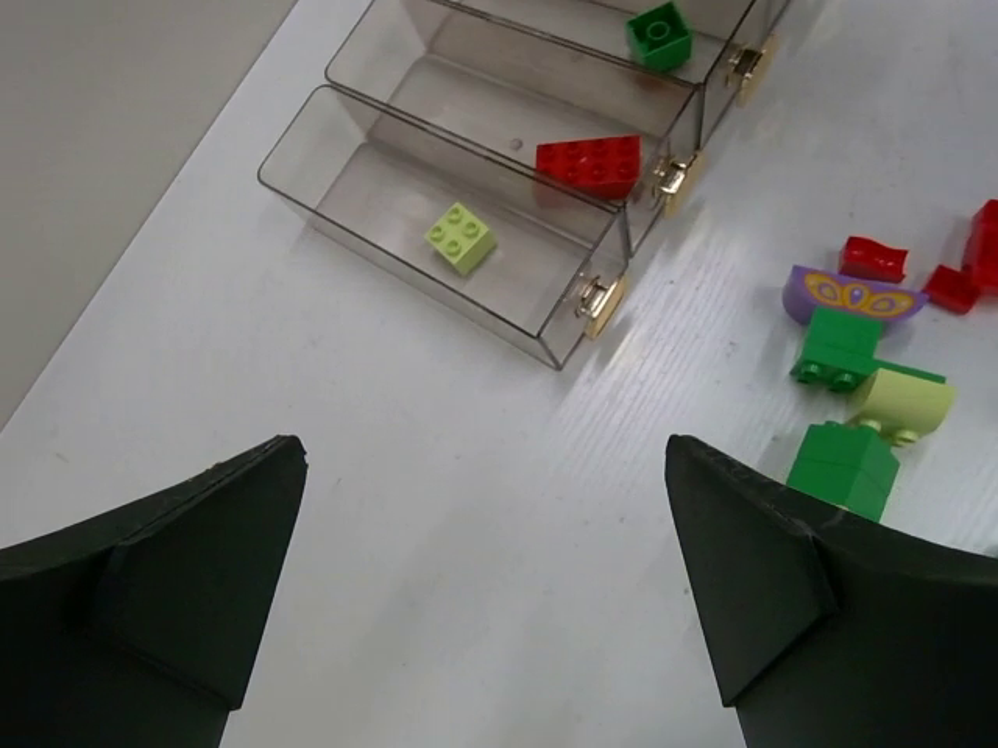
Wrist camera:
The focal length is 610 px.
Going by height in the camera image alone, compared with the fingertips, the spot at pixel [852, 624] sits lower.
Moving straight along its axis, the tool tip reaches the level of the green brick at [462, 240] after 0.226 metres.
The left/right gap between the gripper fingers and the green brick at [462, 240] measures 0.019 metres to the left.
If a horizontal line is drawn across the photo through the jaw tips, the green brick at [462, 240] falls above it.
